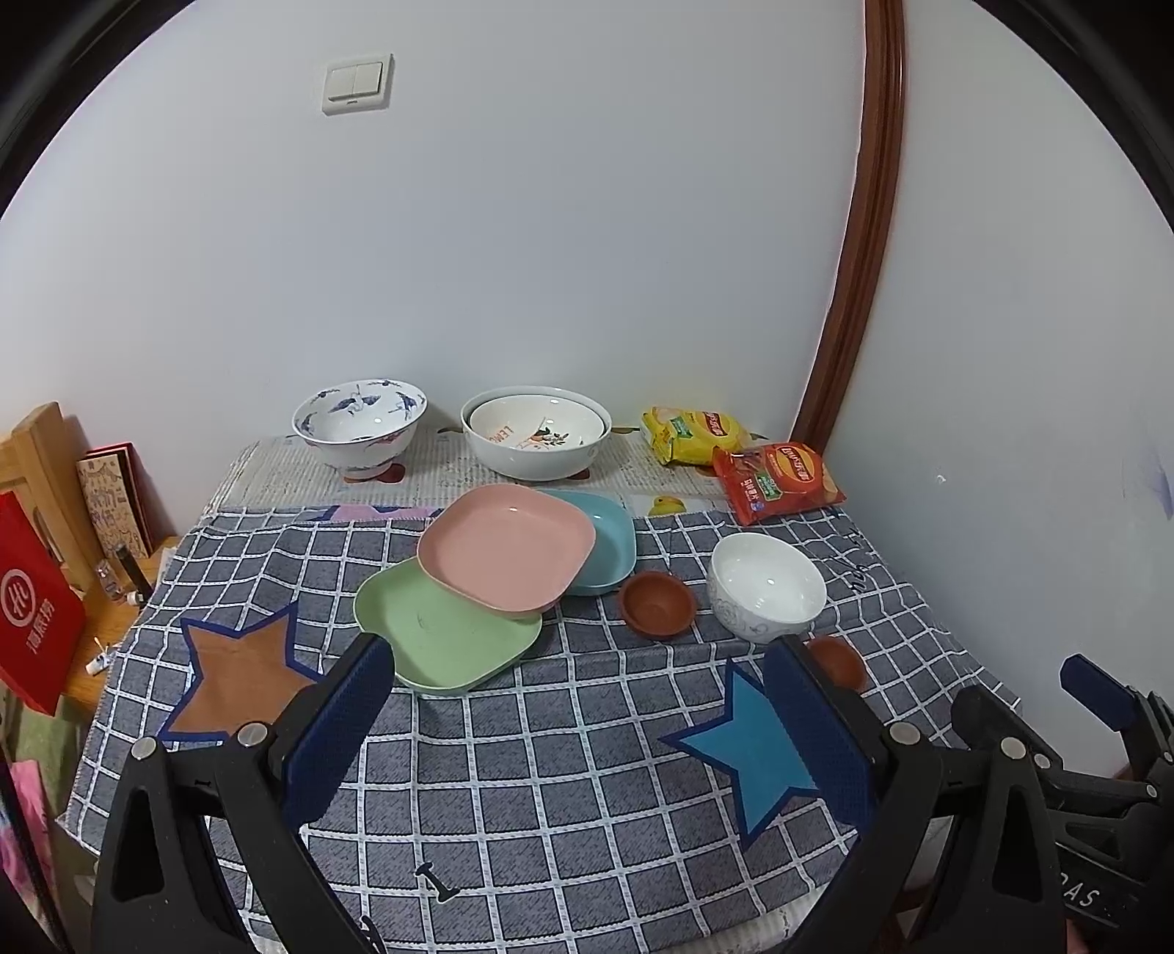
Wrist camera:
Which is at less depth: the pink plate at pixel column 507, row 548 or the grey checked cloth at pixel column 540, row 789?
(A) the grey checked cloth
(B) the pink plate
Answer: A
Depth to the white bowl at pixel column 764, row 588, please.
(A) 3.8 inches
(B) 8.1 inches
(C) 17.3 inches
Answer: C
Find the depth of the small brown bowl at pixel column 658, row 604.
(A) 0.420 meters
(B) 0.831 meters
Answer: A
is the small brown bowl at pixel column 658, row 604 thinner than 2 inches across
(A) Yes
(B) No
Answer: B
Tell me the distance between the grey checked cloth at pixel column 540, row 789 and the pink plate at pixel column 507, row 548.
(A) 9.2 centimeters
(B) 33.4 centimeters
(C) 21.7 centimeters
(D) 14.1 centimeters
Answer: C
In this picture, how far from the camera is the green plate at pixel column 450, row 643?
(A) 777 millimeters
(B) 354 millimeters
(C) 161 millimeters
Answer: B
